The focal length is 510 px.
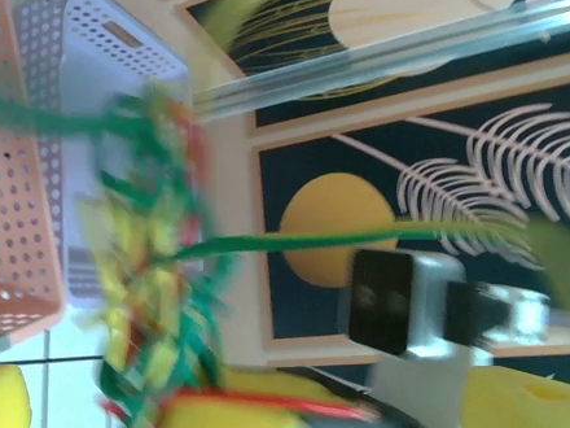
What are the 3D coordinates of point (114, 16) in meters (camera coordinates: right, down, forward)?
(-0.196, -0.228, 0.568)

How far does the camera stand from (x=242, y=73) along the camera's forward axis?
0.848 meters

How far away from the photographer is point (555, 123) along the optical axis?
28.35 inches

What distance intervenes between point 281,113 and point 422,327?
27.83 inches

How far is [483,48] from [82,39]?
561 mm

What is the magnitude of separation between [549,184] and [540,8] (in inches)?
9.65

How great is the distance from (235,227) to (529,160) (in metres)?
0.444

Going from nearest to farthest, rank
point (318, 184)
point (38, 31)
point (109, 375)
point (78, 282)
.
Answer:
point (109, 375)
point (38, 31)
point (78, 282)
point (318, 184)

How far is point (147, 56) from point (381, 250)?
54.7cm

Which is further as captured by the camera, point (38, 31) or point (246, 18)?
point (246, 18)

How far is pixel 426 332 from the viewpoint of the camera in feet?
0.645

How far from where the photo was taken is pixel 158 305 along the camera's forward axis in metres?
0.143

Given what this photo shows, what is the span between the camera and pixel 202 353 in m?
0.158

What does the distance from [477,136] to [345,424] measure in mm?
670

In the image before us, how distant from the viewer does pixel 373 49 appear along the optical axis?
0.802 meters

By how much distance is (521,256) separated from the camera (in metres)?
0.704

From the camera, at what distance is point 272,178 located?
0.851 metres

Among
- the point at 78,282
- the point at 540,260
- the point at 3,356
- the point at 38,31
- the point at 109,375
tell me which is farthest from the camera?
the point at 540,260

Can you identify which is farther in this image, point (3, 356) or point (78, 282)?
point (78, 282)

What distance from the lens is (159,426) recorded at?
149mm

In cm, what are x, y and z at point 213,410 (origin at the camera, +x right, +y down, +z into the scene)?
(-2.1, 5.7, 14.9)

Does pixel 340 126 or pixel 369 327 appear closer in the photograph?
pixel 369 327

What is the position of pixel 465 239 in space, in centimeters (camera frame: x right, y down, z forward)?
(24.8, 3.4, 73.3)
